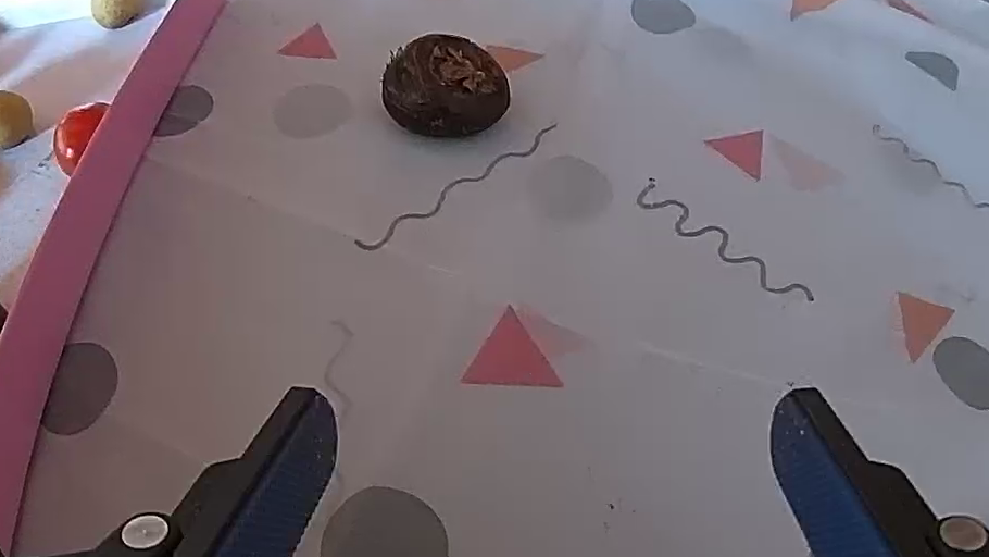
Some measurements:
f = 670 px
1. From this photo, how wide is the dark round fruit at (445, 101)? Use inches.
1.8 in
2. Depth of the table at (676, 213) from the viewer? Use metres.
0.225 m
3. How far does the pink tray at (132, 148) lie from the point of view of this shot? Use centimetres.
20.3 cm
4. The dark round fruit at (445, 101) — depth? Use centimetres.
22.3 cm
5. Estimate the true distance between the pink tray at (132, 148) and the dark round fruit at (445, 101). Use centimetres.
11.5 cm
